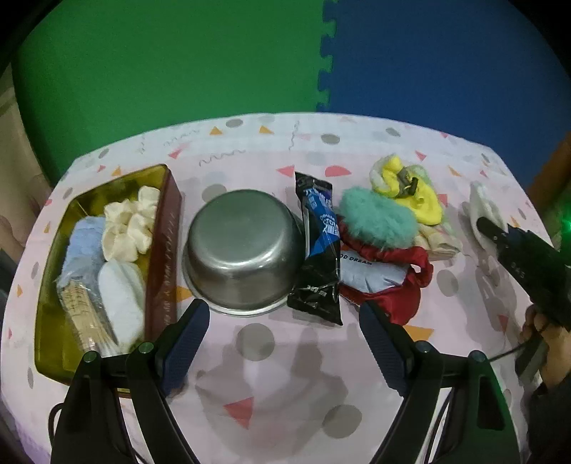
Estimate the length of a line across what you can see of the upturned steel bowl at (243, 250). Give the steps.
True size ≈ 10.8 cm
Edges: (229, 309), (259, 191)
Size in the image = √((259 − 229)² + (309 − 191)²) = 122 px
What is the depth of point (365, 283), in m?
0.166
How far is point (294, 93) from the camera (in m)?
0.344
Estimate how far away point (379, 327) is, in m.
0.085
